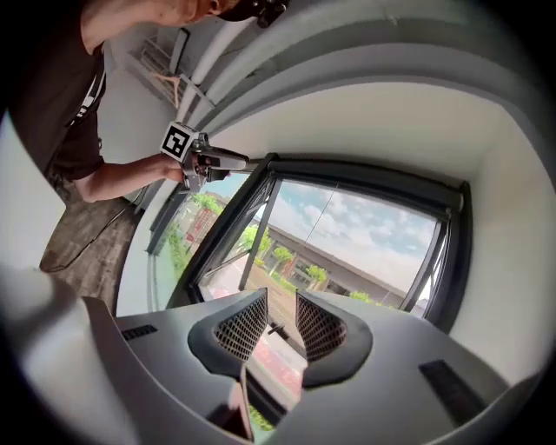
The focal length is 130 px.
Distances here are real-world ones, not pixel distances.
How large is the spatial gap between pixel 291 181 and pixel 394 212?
0.450m

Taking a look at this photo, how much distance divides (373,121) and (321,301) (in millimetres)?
452

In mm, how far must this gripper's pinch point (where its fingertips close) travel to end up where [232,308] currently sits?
42

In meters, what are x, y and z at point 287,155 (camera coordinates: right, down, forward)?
(0.039, -0.368, 0.642)

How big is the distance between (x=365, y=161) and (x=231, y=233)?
672mm

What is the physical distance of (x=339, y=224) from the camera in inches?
18.97

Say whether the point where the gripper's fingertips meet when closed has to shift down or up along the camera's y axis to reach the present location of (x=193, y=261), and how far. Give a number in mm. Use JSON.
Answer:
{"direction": "down", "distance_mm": 133}

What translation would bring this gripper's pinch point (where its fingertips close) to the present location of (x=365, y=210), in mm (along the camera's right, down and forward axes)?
(313, -105, 320)

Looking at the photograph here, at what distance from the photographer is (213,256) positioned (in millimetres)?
613

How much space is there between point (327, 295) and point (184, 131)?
0.377 m

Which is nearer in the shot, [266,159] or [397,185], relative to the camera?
[397,185]

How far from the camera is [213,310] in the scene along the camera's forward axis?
6.5cm

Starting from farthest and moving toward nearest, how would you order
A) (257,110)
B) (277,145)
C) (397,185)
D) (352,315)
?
1. (277,145)
2. (257,110)
3. (397,185)
4. (352,315)

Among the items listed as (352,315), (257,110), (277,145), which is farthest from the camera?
(277,145)

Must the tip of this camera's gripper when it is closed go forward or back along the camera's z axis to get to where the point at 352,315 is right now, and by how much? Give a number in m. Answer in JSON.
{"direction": "back", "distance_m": 0.047}

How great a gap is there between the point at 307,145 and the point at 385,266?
556 mm

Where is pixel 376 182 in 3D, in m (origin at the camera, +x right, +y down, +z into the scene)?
(0.305, -0.135, 0.354)

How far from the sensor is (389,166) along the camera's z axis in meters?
0.352

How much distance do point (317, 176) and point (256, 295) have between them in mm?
513

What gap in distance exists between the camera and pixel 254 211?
720mm

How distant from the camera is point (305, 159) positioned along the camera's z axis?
1.967ft

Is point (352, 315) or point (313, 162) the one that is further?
point (313, 162)

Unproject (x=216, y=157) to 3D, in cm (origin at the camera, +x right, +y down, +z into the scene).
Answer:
(-14.0, -14.8, 25.4)

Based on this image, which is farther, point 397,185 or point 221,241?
point 221,241

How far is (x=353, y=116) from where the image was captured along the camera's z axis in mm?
287

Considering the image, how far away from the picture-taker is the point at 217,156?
9.94 inches

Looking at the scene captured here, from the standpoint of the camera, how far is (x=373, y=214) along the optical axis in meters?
0.408
